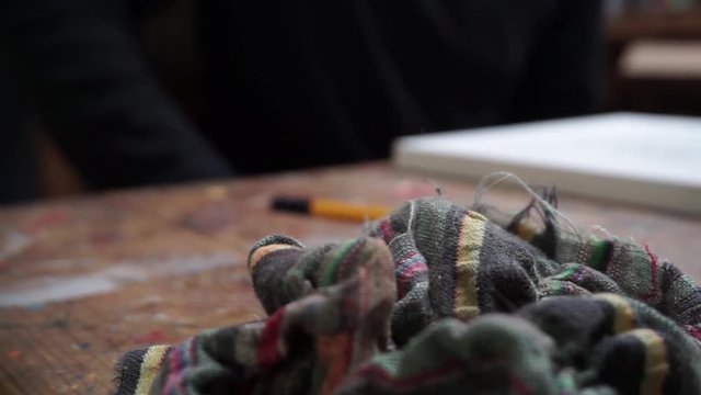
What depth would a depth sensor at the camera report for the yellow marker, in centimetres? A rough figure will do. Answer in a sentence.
In camera coordinates, the yellow marker has a depth of 89 centimetres.
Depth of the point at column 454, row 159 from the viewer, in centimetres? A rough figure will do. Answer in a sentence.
By my estimate, the point at column 454, row 159 is 108 centimetres from the camera.
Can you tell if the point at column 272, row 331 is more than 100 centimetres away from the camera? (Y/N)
N
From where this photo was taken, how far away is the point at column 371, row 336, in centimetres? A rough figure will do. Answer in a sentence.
The distance between the lens and the point at column 371, row 336 is 42 centimetres.
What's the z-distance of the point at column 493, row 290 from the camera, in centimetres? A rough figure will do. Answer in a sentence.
The range from the camera to the point at column 493, row 290 is 46 centimetres.
